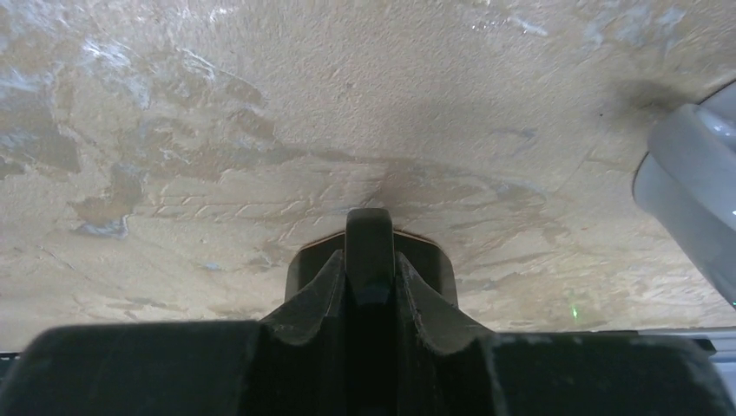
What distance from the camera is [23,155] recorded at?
12.6 cm

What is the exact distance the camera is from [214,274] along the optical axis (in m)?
0.192

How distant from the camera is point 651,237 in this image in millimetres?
184

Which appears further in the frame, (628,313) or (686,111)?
(628,313)

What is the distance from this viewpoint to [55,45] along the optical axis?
0.098 m

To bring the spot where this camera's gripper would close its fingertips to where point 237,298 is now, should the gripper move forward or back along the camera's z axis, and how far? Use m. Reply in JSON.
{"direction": "forward", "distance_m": 0.065}

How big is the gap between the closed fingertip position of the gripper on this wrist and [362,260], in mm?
32

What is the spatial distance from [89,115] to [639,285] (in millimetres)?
281

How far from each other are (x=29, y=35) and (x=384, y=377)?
131 mm

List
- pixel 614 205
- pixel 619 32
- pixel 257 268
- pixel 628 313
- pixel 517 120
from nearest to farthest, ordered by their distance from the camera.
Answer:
pixel 619 32 → pixel 517 120 → pixel 614 205 → pixel 257 268 → pixel 628 313

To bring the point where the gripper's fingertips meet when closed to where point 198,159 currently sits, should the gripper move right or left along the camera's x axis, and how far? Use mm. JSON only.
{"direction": "left", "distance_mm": 60}

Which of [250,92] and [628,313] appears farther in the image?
[628,313]

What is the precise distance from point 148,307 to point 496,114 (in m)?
0.214

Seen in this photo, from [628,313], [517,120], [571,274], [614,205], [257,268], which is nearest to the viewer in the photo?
[517,120]

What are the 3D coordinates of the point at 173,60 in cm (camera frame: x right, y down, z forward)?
(-5.6, -4.2, 10.3)

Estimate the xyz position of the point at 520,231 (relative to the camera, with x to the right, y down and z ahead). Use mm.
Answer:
(67, 9, 175)

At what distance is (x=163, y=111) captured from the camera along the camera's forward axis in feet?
0.379

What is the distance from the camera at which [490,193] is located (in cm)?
15.3

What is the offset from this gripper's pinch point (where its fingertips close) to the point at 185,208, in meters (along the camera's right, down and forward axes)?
(-0.075, -0.028, 0.003)

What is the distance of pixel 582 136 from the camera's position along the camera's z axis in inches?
5.16

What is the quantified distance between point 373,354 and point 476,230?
0.281 feet

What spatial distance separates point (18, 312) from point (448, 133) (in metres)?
0.260

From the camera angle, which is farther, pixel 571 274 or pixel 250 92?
pixel 571 274

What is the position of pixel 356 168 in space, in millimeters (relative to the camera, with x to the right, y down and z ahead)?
(-7, -16, 139)

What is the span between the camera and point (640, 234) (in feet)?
0.594

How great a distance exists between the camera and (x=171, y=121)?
0.118m

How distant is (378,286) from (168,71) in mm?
86
